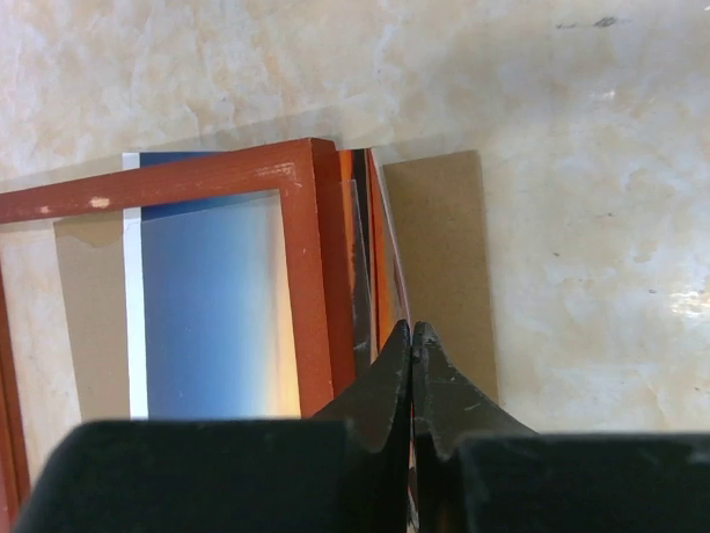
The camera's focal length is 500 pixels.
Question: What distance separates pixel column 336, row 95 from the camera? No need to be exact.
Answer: about 0.25 metres

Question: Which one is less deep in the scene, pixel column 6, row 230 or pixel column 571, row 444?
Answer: pixel column 571, row 444

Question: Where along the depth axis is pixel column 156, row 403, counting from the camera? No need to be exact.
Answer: about 0.33 metres

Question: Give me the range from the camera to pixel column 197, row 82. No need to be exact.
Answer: about 0.30 metres

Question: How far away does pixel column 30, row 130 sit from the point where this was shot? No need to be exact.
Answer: about 0.38 metres

